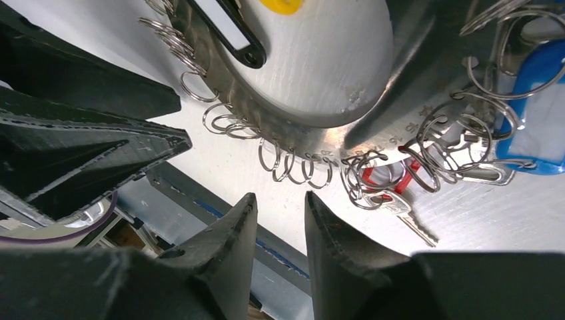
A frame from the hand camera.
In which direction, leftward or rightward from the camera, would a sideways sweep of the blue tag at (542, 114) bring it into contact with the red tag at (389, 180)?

leftward

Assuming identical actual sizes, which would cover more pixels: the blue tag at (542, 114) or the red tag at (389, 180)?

the blue tag

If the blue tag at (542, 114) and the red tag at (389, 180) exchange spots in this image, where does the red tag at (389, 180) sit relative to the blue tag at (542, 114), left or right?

right

